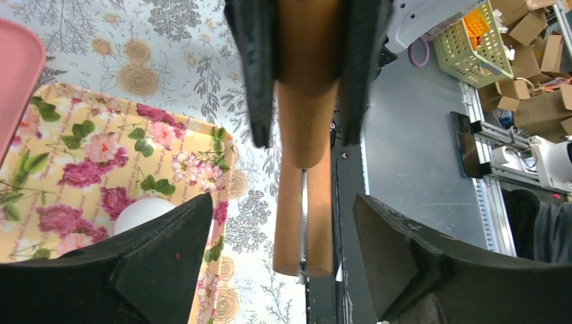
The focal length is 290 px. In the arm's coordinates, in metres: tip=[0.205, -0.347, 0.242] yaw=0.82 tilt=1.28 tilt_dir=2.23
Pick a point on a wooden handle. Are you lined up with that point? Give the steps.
Wooden handle: pixel (289, 217)
Spot straight below the gripper: (283, 201)
Error right in the image ≈ -0.001 m
Error up in the image ≈ -0.011 m
Image right, in the arm's axes = (cos(yaw), sin(yaw)) = (cos(0.82), sin(0.82)) = (0.682, 0.731)
Image up, in the arm's axes = (-sin(yaw), cos(yaw)) = (-0.731, 0.682)
Move = error right × image right + error up × image up = -0.001 × (0.682, 0.731) + (-0.011) × (-0.731, 0.682) = (0.007, -0.008) m
Target = tip + move = (0.205, -0.347) + (0.007, -0.008) = (0.212, -0.355) m
Length of the move = √(0.007² + (-0.008)²) = 0.011 m
Lined up (within 0.02 m)? 0.011 < 0.02, so yes
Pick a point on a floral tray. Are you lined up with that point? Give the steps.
Floral tray: pixel (104, 152)
Spot straight below the gripper: (283, 201)
Error right in the image ≈ -0.107 m
Error up in the image ≈ 0.089 m
Image right, in the arm's axes = (cos(yaw), sin(yaw)) = (cos(0.82), sin(0.82)) = (0.682, 0.731)
Image up, in the arm's axes = (-sin(yaw), cos(yaw)) = (-0.731, 0.682)
Move = error right × image right + error up × image up = -0.107 × (0.682, 0.731) + 0.089 × (-0.731, 0.682) = (-0.138, -0.018) m
Target = tip + move = (0.205, -0.347) + (-0.138, -0.018) = (0.067, -0.365) m
Length of the move = √((-0.138)² + (-0.018)²) = 0.139 m
Lined up (within 0.02 m)? 0.139 ≥ 0.02, so no
